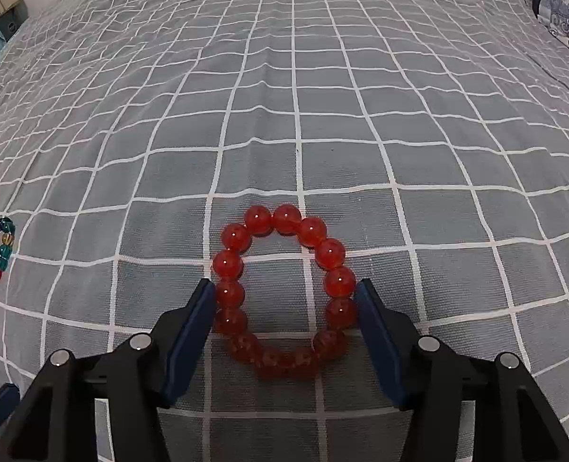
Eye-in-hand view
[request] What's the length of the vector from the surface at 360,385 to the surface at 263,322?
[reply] Somewhere around 4.9 centimetres.
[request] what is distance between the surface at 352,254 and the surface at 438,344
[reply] Around 6.3 centimetres.
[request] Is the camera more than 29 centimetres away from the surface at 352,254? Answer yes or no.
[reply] no
